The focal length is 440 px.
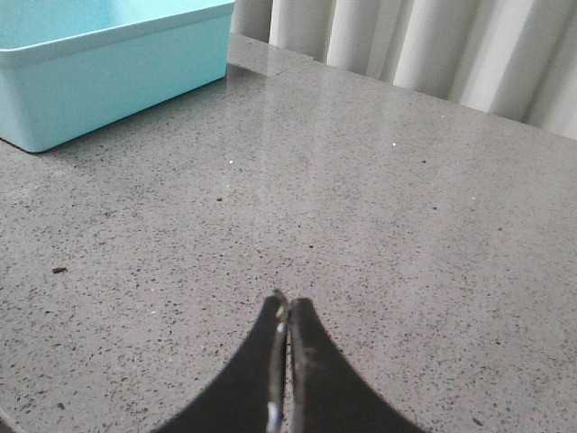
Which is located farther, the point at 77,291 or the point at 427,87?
the point at 427,87

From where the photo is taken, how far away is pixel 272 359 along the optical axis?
8.2cm

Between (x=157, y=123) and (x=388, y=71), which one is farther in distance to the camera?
(x=388, y=71)

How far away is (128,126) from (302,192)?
0.21 m

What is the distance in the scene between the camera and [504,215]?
1.405 feet

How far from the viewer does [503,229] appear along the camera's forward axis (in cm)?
40.9

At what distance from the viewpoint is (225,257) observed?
0.34 meters

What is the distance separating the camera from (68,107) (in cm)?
42.7

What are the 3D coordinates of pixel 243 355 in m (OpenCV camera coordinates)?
(-0.009, 0.028, 0.084)

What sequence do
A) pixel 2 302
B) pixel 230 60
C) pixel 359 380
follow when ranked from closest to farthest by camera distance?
pixel 359 380 → pixel 2 302 → pixel 230 60

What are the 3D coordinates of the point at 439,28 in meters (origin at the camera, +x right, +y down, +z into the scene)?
(0.212, -0.256, 0.639)

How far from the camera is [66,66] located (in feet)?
1.33

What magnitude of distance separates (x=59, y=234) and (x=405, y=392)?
27.1 centimetres

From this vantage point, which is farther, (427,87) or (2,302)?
(427,87)

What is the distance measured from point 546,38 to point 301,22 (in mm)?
371

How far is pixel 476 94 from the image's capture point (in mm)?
657

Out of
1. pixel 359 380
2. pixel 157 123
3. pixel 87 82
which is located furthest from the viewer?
pixel 157 123

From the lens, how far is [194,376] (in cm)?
25.7

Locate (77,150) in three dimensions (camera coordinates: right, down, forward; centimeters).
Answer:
(-21.1, -5.6, 43.8)

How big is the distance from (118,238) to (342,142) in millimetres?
277

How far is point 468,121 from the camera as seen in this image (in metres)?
0.60

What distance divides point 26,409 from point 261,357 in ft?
0.70

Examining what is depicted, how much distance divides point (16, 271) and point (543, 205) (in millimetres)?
467
